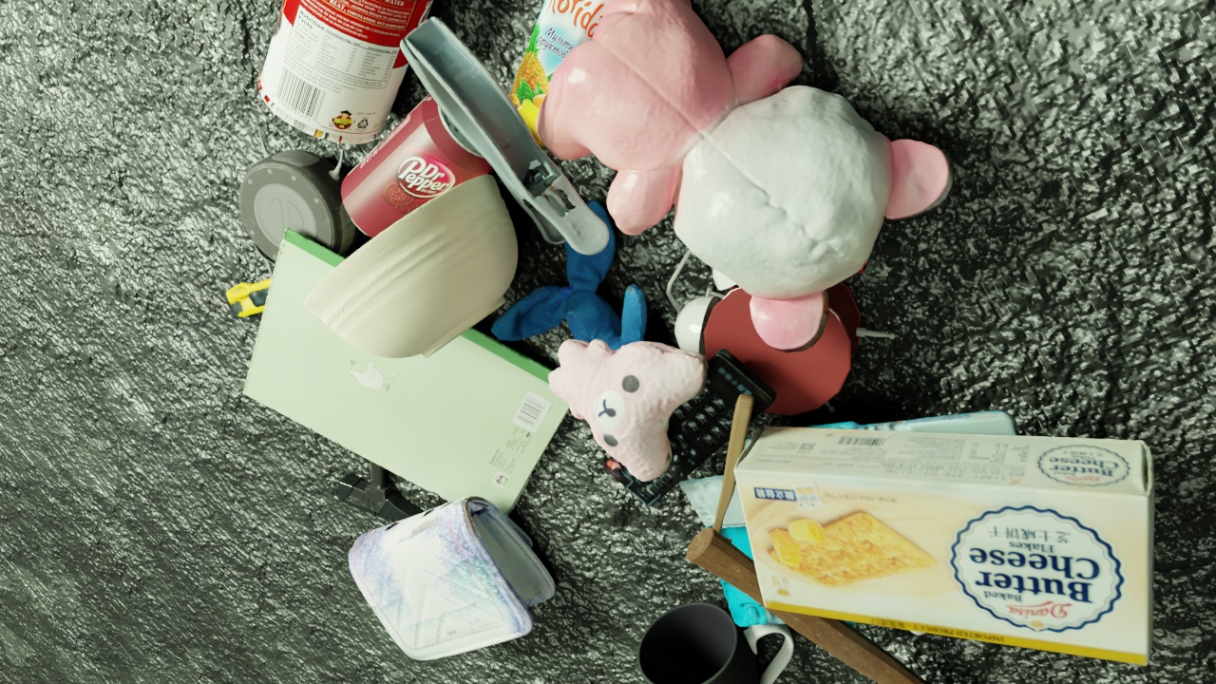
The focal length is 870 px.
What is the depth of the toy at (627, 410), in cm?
54.8
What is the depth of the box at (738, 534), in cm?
58.8
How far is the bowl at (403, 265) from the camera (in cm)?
58.5
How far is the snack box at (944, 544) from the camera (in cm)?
48.9
